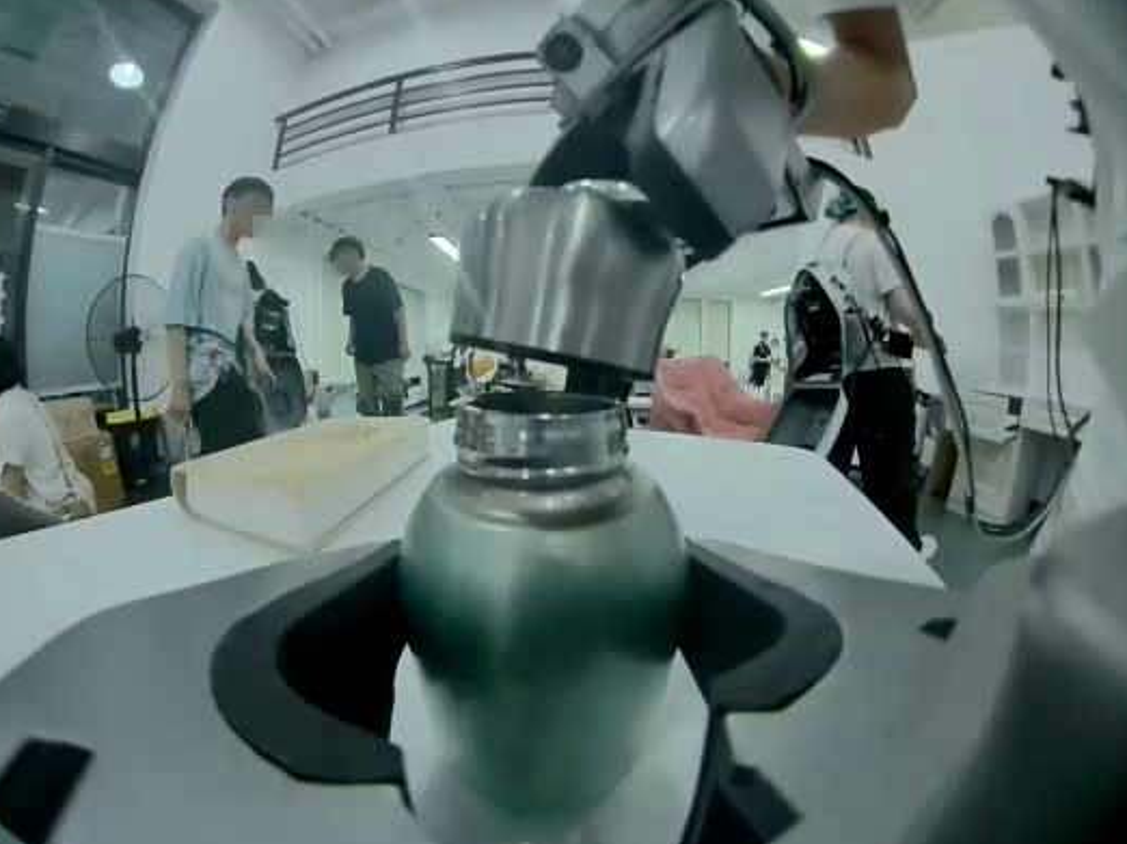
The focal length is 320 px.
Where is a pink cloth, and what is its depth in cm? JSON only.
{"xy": [685, 411], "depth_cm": 173.2}
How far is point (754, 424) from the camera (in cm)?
168.7
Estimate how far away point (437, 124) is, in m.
2.027
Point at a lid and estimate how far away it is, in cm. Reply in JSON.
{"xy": [532, 437], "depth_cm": 6.9}
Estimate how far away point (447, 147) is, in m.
2.033
